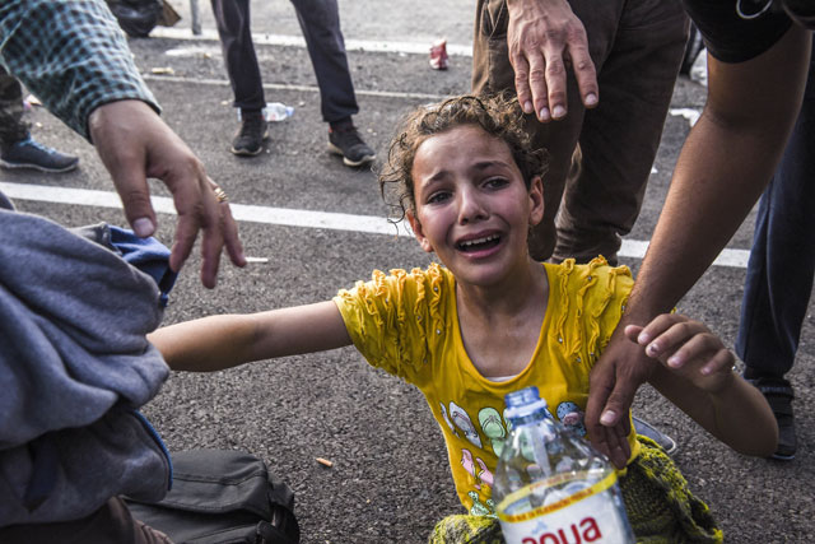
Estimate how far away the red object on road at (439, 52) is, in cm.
663.1
